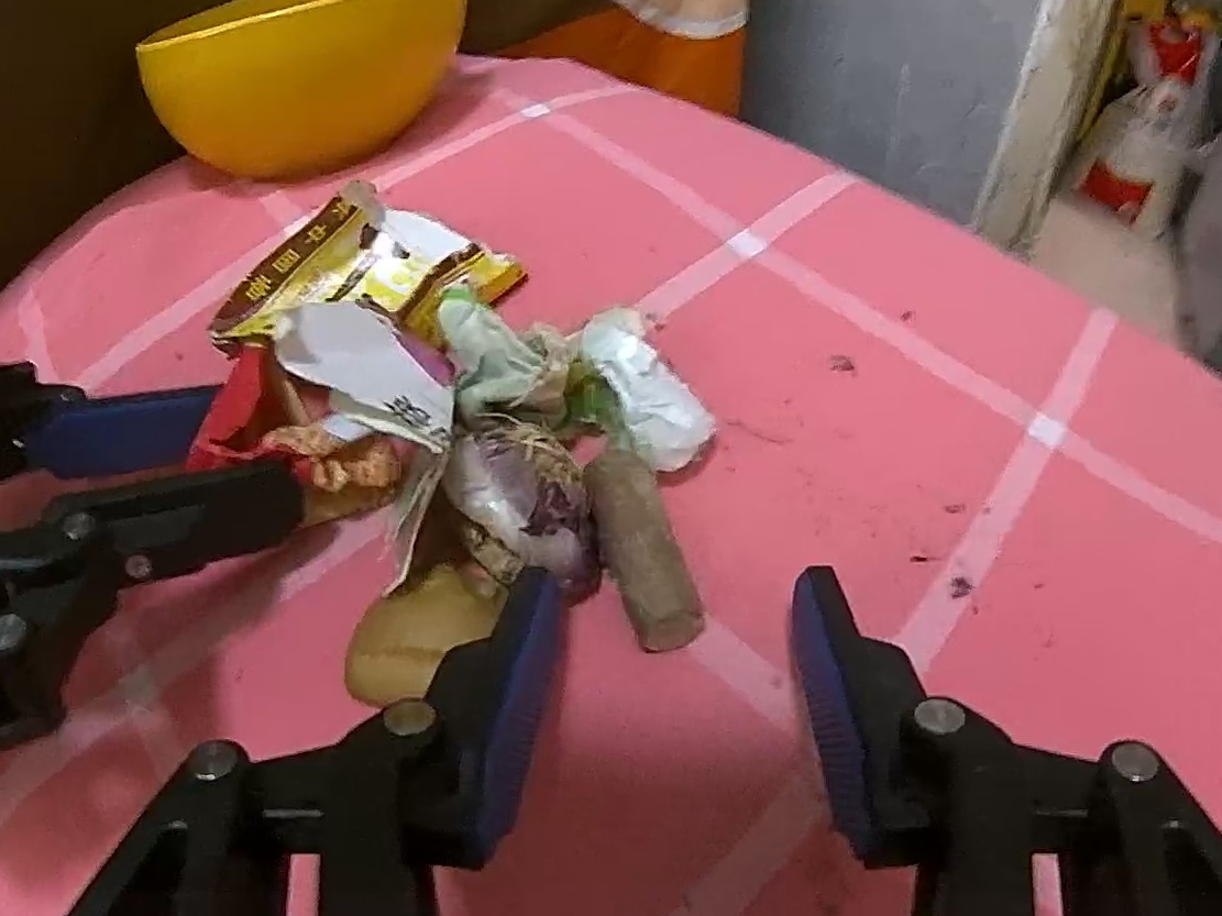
The brown roll, length end to end (centimeters)?
Answer: about 4.2 cm
Is the brown roll small enough across to fit a 3 cm opening? (yes/no)
Answer: yes
